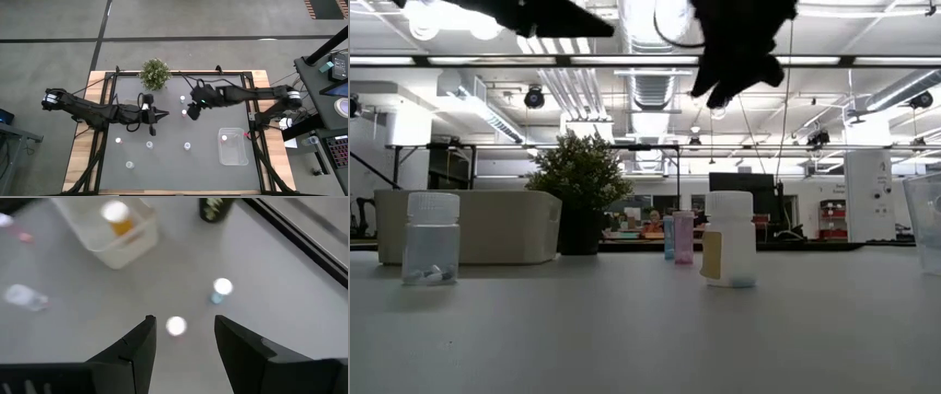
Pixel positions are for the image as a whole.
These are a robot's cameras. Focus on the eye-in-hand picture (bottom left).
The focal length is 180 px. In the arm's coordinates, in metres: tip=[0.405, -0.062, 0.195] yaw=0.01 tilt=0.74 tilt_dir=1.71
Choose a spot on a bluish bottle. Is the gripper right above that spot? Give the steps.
Bluish bottle: at (221, 289)
Going straight down, the gripper lands at: (192, 348)
Offset right in the picture ≈ 0.045 m
Offset up in the picture ≈ 0.079 m
Picture right, in the arm's axes = (cos(yaw), sin(yaw)) = (cos(0.01), sin(0.01)) = (1.000, 0.010)
Picture up, in the arm's axes = (-sin(yaw), cos(yaw)) = (-0.010, 1.000)
Move = offset right · picture right + offset up · picture up = 0.045 · (1.000, 0.010) + 0.079 · (-0.010, 1.000) = (0.044, 0.079) m
New position = tip + move = (0.405, -0.062) + (0.044, 0.079) = (0.449, 0.017) m
Distance to move = √(0.044² + 0.079²) = 0.090 m
Lined up (within 0.02 m)? 0.090 ≥ 0.02, so no
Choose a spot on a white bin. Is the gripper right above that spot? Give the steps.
White bin: at (127, 252)
Going straight down, the gripper lands at: (192, 348)
Offset right in the picture ≈ -0.112 m
Offset up in the picture ≈ 0.165 m
Picture right, in the arm's axes = (cos(yaw), sin(yaw)) = (cos(0.01), sin(0.01)) = (1.000, 0.010)
Picture up, in the arm's axes = (-sin(yaw), cos(yaw)) = (-0.010, 1.000)
Move = offset right · picture right + offset up · picture up = -0.112 · (1.000, 0.010) + 0.165 · (-0.010, 1.000) = (-0.114, 0.164) m
New position = tip + move = (0.405, -0.062) + (-0.114, 0.164) = (0.291, 0.102) m
Distance to move = √((-0.114)² + 0.164²) = 0.200 m
Lined up (within 0.02 m)? 0.200 ≥ 0.02, so no
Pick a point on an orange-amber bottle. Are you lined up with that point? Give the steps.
Orange-amber bottle: at (117, 219)
Going straight down, the gripper lands at: (192, 348)
Offset right in the picture ≈ -0.125 m
Offset up in the picture ≈ 0.212 m
Picture right, in the arm's axes = (cos(yaw), sin(yaw)) = (cos(0.01), sin(0.01)) = (1.000, 0.010)
Picture up, in the arm's axes = (-sin(yaw), cos(yaw)) = (-0.010, 1.000)
Move = offset right · picture right + offset up · picture up = -0.125 · (1.000, 0.010) + 0.212 · (-0.010, 1.000) = (-0.127, 0.211) m
New position = tip + move = (0.405, -0.062) + (-0.127, 0.211) = (0.278, 0.149) m
Distance to move = √((-0.127)² + 0.211²) = 0.246 m
Lined up (within 0.02 m)? 0.246 ≥ 0.02, so no
